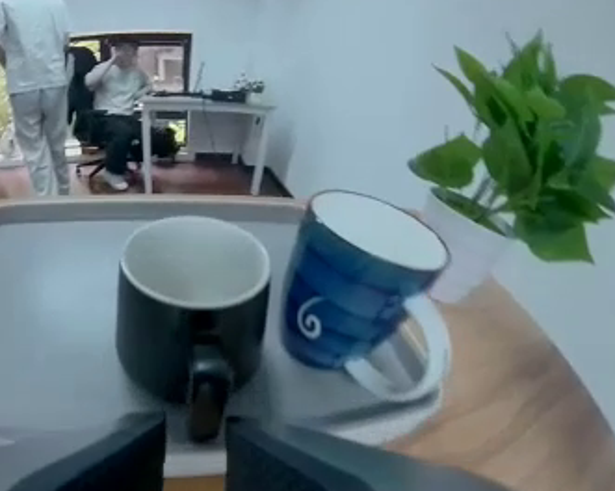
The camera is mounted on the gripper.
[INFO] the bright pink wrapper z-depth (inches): bright pink wrapper not visible
